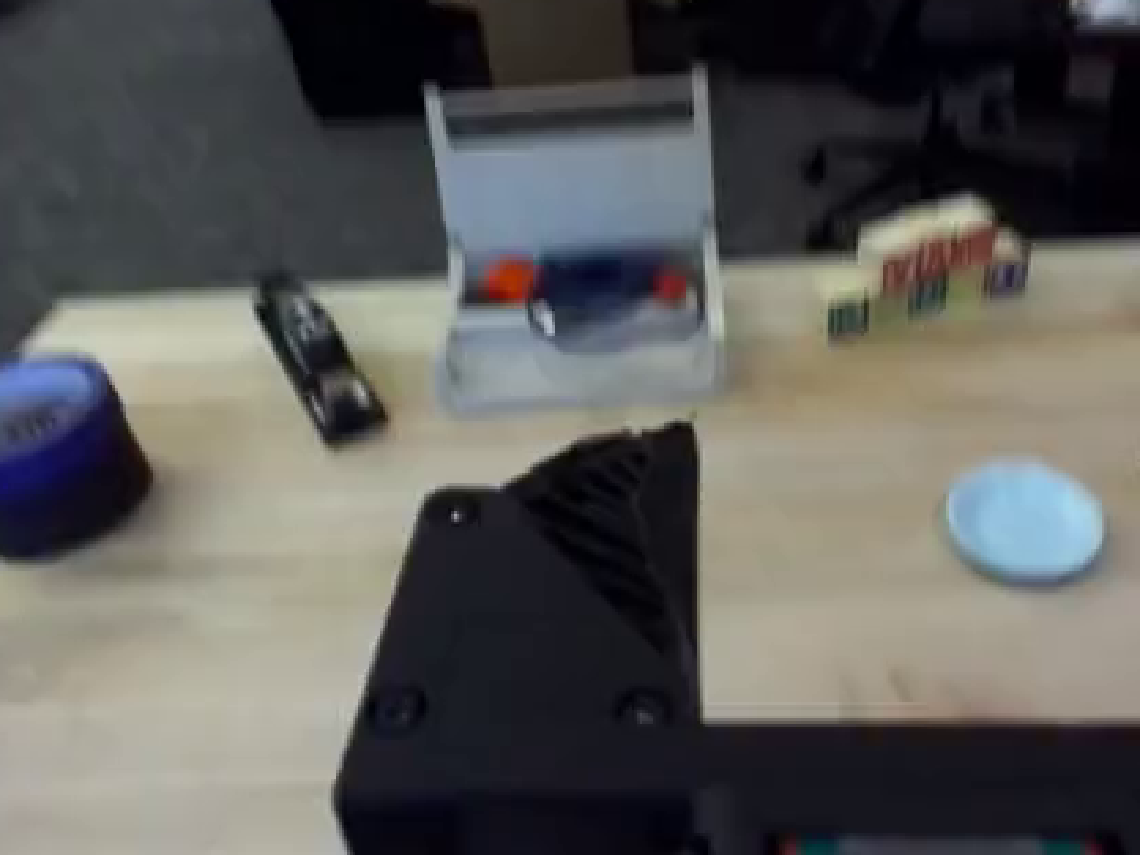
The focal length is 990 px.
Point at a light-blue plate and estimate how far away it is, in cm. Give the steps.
Position in the image: (1021, 523)
Edges: (944, 521), (1105, 521)
Size in pixels = 1105 - 944 = 161 px
True size ≈ 8.2 cm
Depth = focal length · true size / size in pixels = 990 · 8.2 / 161 = 50.4 cm
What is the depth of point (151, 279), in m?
2.435
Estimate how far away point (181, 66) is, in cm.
362.4
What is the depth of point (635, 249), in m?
0.686
